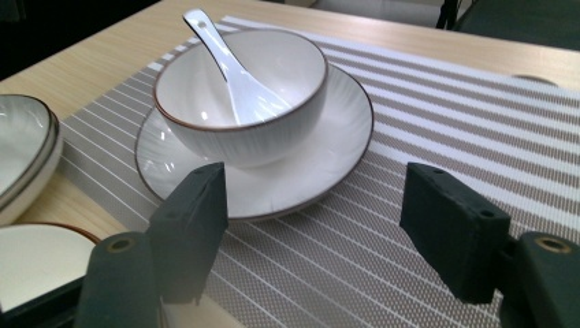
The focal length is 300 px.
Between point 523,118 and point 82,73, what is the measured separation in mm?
480

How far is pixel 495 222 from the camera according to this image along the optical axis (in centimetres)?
6.3

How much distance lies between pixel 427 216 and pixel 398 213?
12.2cm

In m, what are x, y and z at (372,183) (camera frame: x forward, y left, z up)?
(0.215, -0.060, -0.015)

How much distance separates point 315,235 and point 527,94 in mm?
229

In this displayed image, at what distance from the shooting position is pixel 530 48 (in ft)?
0.998

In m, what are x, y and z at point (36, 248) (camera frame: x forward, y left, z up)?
(0.115, 0.099, -0.033)

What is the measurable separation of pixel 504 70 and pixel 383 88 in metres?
0.118

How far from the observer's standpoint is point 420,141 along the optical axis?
236 millimetres

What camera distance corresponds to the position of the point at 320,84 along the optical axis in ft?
0.565

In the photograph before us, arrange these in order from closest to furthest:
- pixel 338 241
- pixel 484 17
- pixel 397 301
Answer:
pixel 397 301, pixel 338 241, pixel 484 17

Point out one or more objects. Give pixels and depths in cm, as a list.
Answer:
- white spoon (233, 75): 22.1 cm
- large plate (21, 149): 26.3 cm
- white bowl (274, 75): 23.5 cm
- saucer (328, 157): 22.2 cm

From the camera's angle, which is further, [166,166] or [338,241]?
[166,166]

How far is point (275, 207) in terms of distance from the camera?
190 mm

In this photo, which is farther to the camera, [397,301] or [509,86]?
[509,86]

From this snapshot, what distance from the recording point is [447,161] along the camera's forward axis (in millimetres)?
220

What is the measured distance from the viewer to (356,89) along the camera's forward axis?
0.781 feet

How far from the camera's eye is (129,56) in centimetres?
38.9
